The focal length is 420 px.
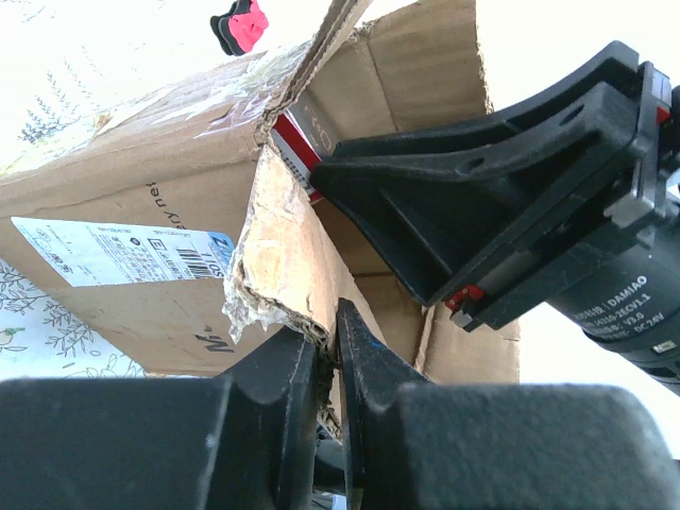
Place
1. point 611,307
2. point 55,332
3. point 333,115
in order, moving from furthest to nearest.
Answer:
point 55,332, point 333,115, point 611,307

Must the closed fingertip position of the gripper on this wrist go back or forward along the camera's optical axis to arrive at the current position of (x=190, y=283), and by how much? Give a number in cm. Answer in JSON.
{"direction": "forward", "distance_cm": 4.5}

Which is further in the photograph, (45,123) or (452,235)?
(45,123)

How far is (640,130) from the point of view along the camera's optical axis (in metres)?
0.104

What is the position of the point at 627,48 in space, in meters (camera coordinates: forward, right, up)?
(0.134, 0.096, 0.068)

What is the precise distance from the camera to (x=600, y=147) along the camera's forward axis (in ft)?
0.342

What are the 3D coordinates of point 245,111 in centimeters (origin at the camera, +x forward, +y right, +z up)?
(13.2, -2.7, 4.7)

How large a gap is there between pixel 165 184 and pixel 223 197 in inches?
0.93

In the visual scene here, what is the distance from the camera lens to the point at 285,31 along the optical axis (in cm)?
53.1

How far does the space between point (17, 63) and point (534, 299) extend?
1.042 feet

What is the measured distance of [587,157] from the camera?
0.108 meters

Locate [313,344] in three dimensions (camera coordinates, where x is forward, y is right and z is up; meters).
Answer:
(0.107, -0.005, -0.022)

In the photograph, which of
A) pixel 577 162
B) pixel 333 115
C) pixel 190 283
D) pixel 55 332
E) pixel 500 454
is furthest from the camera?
pixel 55 332

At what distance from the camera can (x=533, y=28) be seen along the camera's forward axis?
626 millimetres

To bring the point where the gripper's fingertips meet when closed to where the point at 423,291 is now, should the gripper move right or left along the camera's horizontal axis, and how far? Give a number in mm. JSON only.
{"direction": "right", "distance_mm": 41}

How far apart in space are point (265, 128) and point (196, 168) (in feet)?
0.100

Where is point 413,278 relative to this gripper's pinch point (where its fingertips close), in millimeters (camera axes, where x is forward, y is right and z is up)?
(34, 37, 9)

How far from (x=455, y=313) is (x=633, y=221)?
0.079 meters

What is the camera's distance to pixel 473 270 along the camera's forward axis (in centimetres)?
15.4

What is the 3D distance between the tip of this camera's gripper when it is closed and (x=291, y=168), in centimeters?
7.5

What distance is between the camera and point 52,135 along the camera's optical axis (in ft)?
0.856

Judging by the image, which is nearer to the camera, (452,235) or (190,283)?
(452,235)

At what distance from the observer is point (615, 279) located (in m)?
0.132

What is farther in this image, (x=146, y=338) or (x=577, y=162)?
(x=146, y=338)

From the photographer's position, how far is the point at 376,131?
216 millimetres

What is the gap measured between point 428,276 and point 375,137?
68 mm

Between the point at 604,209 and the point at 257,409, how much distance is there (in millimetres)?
107
